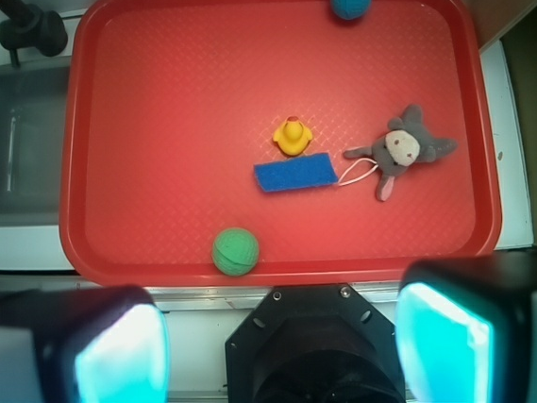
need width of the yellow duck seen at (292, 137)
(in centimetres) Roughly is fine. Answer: About 3 centimetres
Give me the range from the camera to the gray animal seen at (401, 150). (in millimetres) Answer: About 267 millimetres
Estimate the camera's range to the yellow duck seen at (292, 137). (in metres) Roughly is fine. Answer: About 0.29 metres
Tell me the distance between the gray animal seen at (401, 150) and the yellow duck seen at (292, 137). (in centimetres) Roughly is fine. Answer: About 10 centimetres
